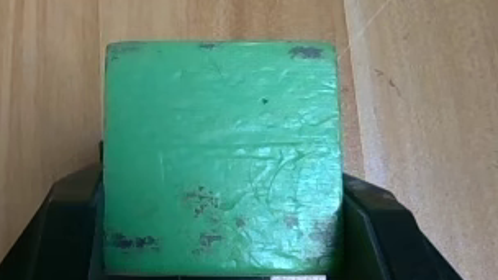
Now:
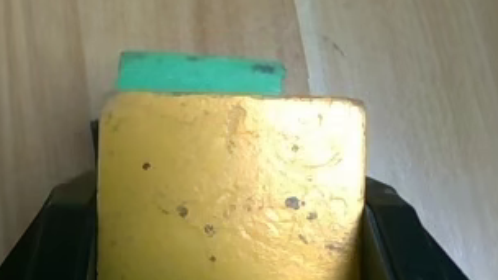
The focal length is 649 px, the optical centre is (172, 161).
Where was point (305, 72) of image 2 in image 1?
[354, 108]
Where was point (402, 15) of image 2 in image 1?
[471, 54]
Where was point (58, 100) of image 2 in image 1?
[64, 112]
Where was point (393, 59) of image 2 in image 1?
[458, 103]
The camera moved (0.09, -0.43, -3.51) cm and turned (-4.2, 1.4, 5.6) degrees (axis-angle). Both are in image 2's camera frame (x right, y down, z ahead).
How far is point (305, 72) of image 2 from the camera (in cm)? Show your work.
Match in image 1: (354, 108)
Lens distortion: small
Without the rotation = (354, 108) rotated by (4.2, -1.4, -5.6) degrees = (330, 43)
Disparity in y = 43 − 72 = -29 px
Pixels from centre = 43 − 161 = -118 px
Depth = (focal length × move down − pixels from centre × move ahead) ÷ disparity = (649 × (-0.43) − (-118) × (-3.51)) ÷ (-29) = (-279.07 − 414.18) ÷ (-29) = -693.25 ÷ (-29) = 23.9 cm
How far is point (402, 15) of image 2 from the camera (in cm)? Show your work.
Match in image 1: (471, 54)
Lens distortion: small
Without the rotation = (471, 54) rotated by (4.2, -1.4, -5.6) degrees = (443, -22)
Disparity in x = 443 − 402 = 41 px
Pixels from centre = 443 − 172 = 271 px
Depth = (focal length × move right − pixels from centre × move ahead) ÷ disparity = (649 × 0.09 − 271 × (-3.51)) ÷ 41 = (58.41 − (-951.21)) ÷ 41 = 1009.62 ÷ 41 = 24.6 cm
